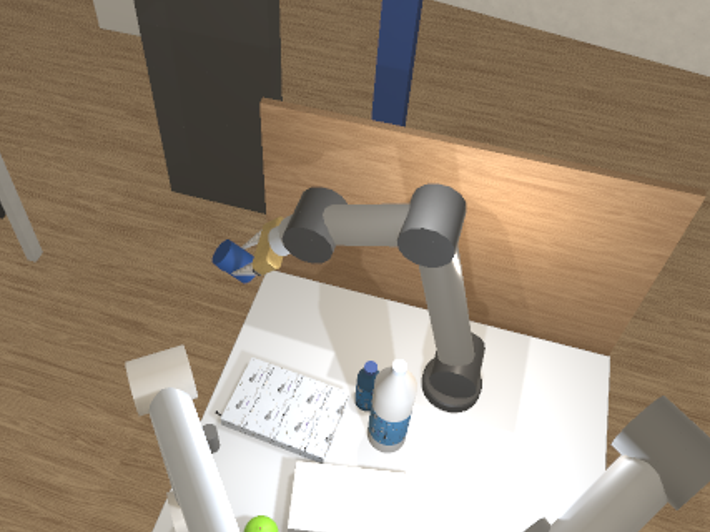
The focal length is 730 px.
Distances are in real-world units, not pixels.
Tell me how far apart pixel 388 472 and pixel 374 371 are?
21.3cm

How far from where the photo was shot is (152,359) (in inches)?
47.04

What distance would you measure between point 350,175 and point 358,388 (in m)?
0.484

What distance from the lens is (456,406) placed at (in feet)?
5.626

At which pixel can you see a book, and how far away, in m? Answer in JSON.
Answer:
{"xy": [286, 409], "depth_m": 1.683}

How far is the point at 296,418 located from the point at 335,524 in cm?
25.4

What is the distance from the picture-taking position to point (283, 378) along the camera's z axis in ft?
5.680

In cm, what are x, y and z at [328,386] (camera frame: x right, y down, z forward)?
(-6.3, 28.2, 172.5)

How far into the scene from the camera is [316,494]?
1553 millimetres

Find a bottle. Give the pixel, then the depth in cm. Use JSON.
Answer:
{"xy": [391, 408], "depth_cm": 150.0}

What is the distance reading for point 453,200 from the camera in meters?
1.341

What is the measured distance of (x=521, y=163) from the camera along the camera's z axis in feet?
4.926

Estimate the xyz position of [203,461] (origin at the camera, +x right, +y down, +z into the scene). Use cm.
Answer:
(-23.6, 30.3, 114.0)

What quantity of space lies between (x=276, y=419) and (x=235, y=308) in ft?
3.838

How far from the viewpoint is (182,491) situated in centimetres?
112.1

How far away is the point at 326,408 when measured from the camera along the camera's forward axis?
169.2 cm

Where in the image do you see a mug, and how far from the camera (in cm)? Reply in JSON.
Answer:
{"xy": [233, 260], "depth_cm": 160.2}
